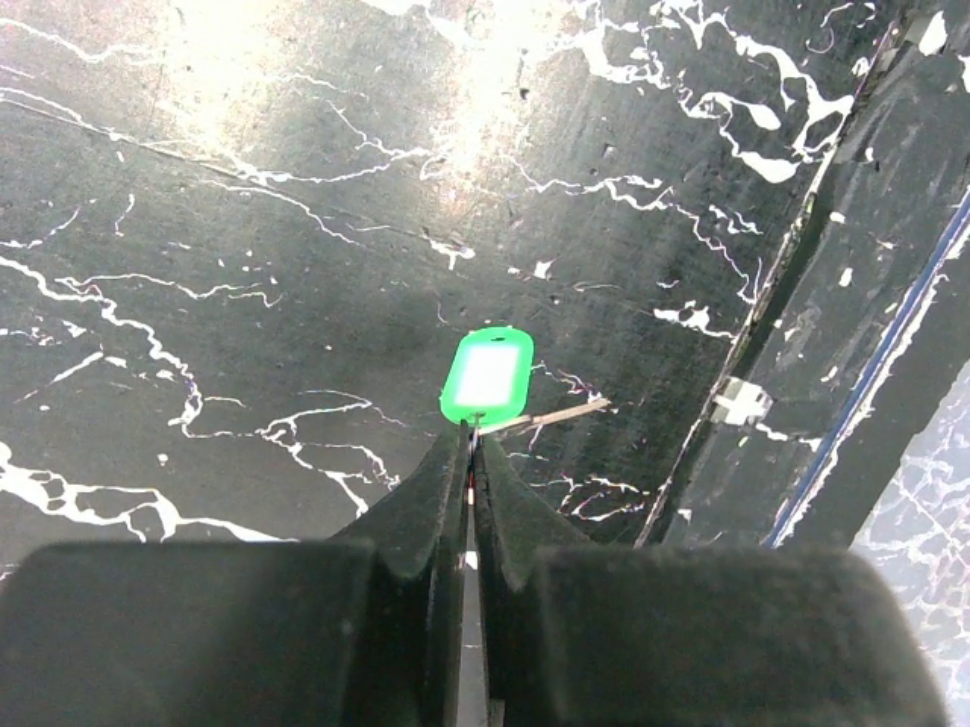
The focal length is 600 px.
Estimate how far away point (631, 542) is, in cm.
27.9
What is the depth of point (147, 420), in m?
0.20
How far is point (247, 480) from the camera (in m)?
0.22
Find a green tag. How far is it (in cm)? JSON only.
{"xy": [487, 385], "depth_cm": 15.4}
